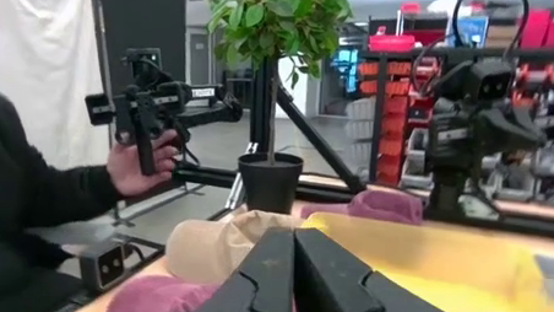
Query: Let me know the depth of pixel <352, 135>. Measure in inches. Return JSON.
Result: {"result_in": 110.8}
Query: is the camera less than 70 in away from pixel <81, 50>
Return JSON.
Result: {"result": false}
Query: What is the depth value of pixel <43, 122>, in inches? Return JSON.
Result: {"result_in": 83.7}
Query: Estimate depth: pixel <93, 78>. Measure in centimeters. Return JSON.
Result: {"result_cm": 242.0}
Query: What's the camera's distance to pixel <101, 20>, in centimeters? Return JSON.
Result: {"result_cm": 236.6}
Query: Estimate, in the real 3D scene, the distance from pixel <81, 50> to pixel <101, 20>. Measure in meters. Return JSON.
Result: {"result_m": 0.229}
